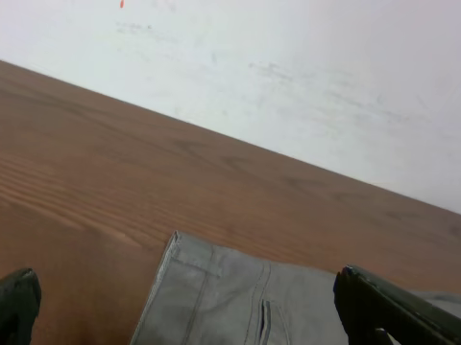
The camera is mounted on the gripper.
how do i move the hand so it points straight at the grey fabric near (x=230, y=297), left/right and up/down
right: 40 millimeters, then down: 166 millimeters

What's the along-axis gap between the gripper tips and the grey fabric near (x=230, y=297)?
about 145 millimeters

